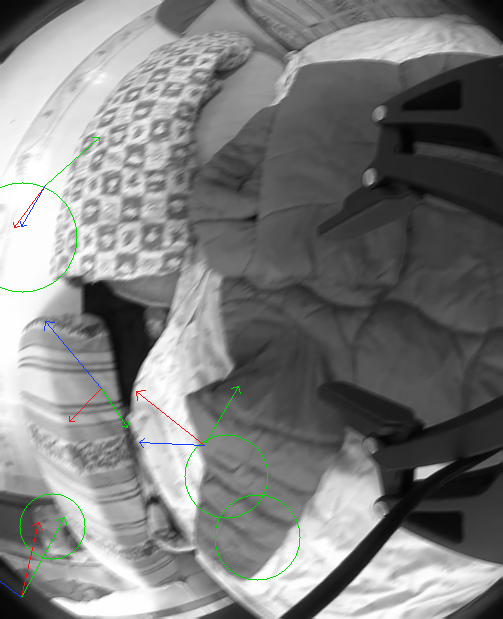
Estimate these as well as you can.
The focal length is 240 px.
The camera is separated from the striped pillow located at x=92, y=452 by 300 millimeters.
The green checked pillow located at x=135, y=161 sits 290 millimeters from the camera.
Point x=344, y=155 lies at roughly 181 millimeters from the camera.
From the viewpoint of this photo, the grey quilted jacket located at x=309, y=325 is 218 millimeters away.
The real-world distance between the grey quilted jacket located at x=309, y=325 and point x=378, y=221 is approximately 141 millimeters.
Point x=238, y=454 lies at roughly 216 millimeters from the camera.
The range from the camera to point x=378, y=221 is 87 millimeters.
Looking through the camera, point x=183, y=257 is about 368 millimeters away.
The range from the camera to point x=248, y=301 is 294 millimeters.
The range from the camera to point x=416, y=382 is 137 millimeters.
